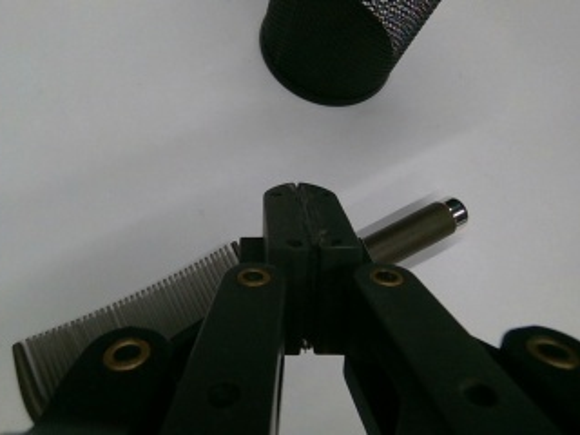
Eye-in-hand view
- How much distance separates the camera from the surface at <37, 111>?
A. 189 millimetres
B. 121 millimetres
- A
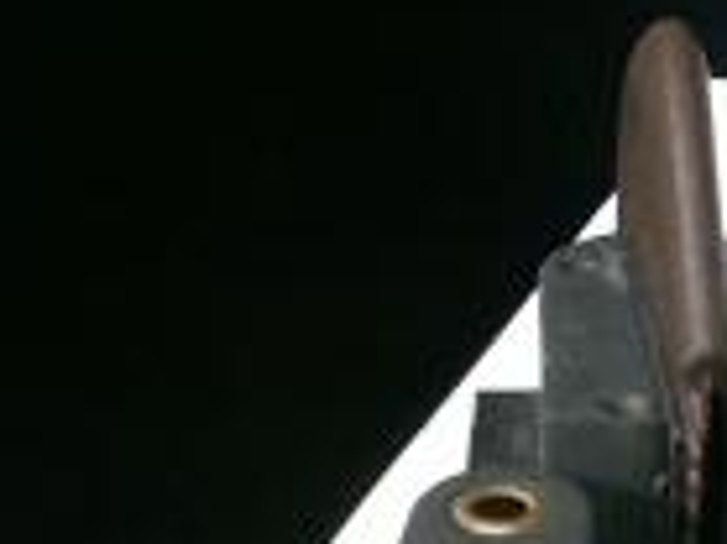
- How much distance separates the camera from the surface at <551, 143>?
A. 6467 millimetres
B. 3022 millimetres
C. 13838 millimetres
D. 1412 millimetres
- D
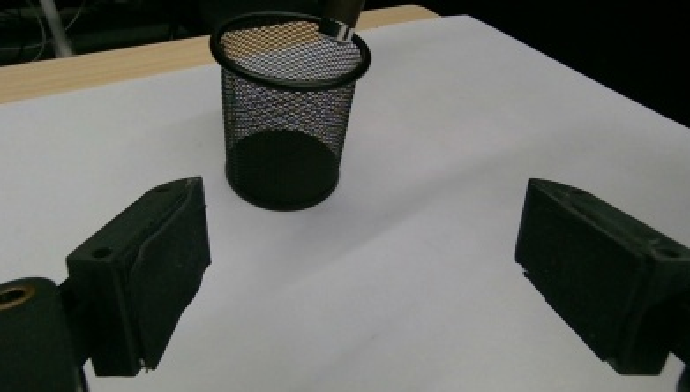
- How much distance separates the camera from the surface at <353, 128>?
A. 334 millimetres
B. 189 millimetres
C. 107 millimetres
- A
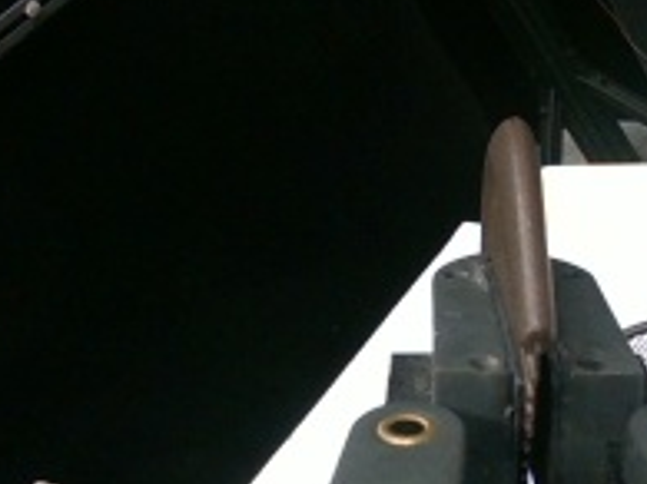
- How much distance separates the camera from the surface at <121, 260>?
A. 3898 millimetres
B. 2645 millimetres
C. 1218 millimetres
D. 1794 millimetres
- C
